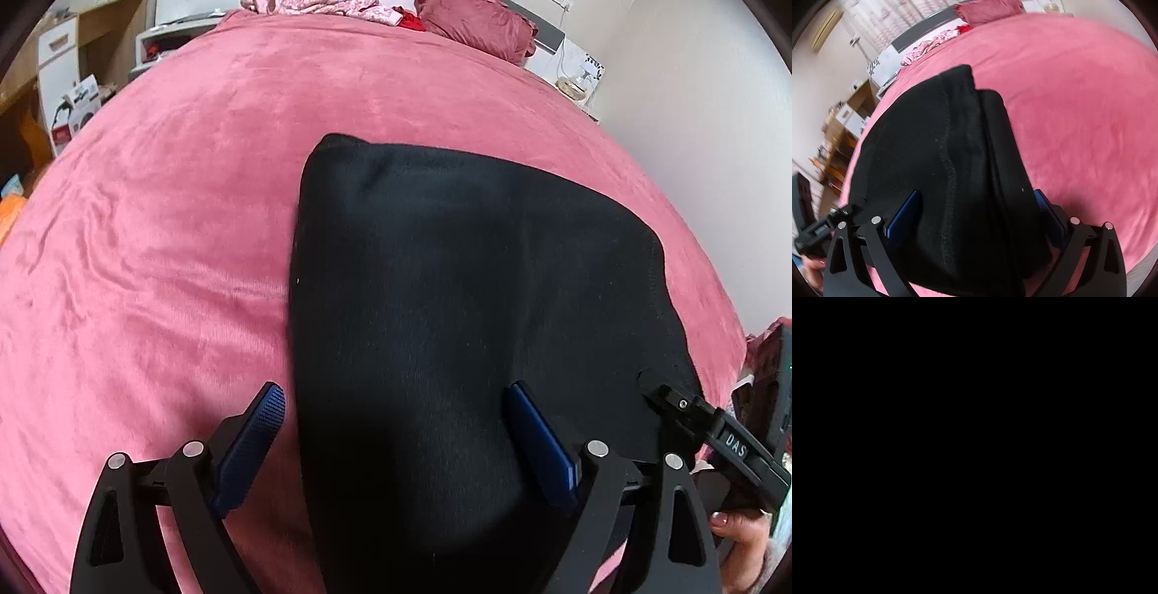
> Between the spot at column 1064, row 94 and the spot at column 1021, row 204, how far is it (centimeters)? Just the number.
15.1
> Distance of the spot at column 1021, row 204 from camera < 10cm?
Yes
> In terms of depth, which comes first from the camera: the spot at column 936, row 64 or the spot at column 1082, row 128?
spot at column 1082, row 128
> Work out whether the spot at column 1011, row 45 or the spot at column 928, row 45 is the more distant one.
spot at column 928, row 45
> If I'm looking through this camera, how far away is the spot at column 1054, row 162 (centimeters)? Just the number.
10.7
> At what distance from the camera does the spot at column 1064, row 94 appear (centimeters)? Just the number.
14.2
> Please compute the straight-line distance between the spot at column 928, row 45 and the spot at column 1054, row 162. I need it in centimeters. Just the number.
153.9
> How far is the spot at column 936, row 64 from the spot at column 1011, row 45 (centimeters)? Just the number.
31.5
